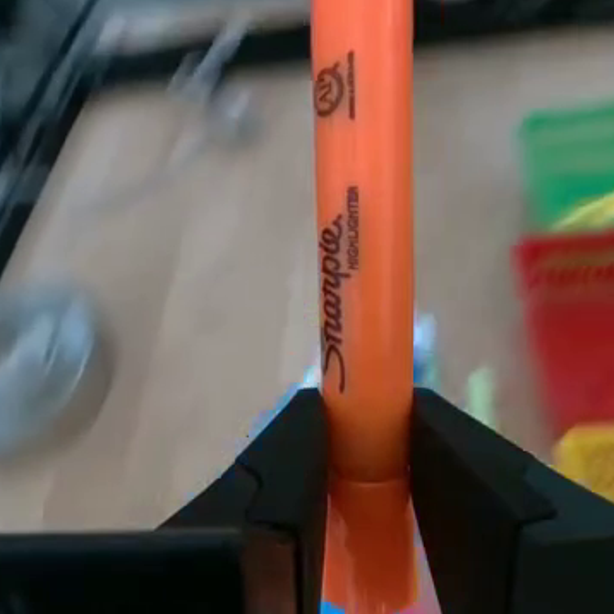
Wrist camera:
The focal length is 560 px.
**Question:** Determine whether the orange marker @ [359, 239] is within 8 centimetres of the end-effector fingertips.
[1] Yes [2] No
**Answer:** [1]

